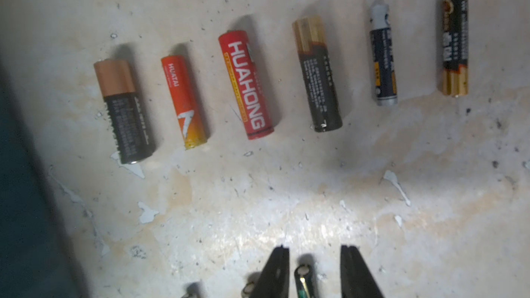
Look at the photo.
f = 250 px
Input: Which way is the copper-topped Duracell @ x=115, y=78 from the gripper, left or right?
Output: Left.
Input: Which way is the orange battery @ x=174, y=62 from the gripper, left or right?
Output: Left.
Input: Tell me the end-effector-frame translation to the black-green battery @ x=304, y=271. No need to be exact.
Output: Left: 0cm, then down: 4cm, then forward: 2cm.
Input: Give the along-axis distance from the fingertip plane to the orange battery @ x=174, y=62. No need to be exact.
Output: Around 6cm.
Input: How far in the gripper's pointing direction does the copper-topped Duracell @ x=115, y=78 lie beyond the fingertips? No need to be exact.
Output: Around 5cm.
